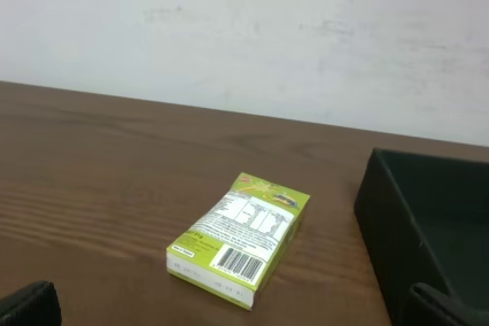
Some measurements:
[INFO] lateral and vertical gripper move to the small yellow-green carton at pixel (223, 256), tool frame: left 0.1 inches, down 4.6 inches
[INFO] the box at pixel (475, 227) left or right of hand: right
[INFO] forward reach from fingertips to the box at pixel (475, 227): 10.5 inches
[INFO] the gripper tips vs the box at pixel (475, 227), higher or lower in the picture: lower
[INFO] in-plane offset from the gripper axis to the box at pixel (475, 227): right 10.7 inches, down 6.4 inches
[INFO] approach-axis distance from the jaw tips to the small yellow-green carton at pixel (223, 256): 6.3 inches
